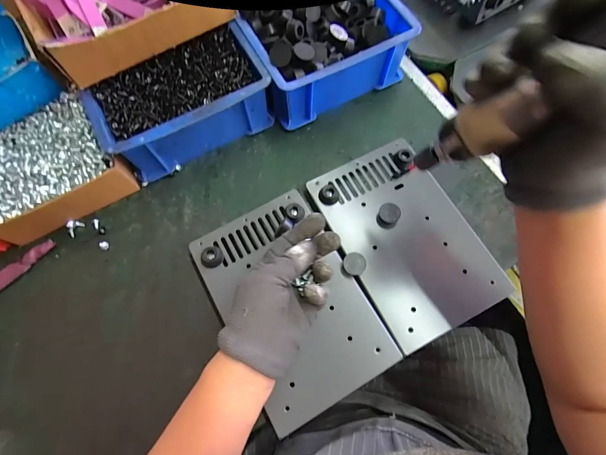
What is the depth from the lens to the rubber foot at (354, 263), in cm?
36.0
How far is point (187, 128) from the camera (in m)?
0.371
